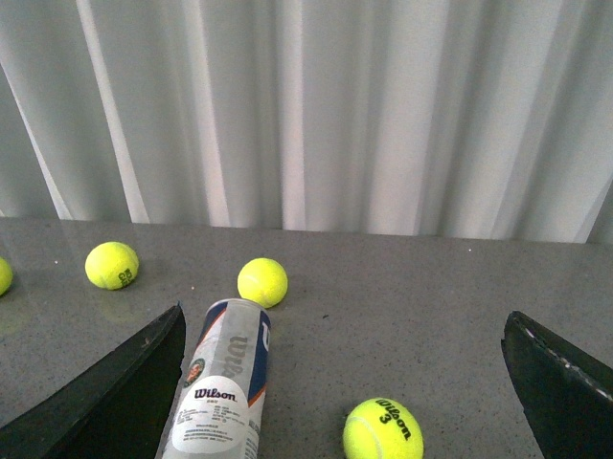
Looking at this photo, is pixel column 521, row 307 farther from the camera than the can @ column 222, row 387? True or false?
True
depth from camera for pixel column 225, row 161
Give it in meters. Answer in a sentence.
From the lens, pixel column 225, row 161 is about 0.639 meters away.
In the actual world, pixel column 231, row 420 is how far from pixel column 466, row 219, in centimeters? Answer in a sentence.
The vector from pixel column 231, row 420 to pixel column 466, row 219 has a length of 55.3 centimeters.
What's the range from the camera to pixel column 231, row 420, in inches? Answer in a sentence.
Pixel column 231, row 420 sits 11.8 inches from the camera.
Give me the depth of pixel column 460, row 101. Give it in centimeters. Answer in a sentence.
Measured from the camera, pixel column 460, row 101 is 59.9 centimeters away.
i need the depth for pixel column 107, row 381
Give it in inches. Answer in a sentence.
Pixel column 107, row 381 has a depth from the camera of 2.8 inches.
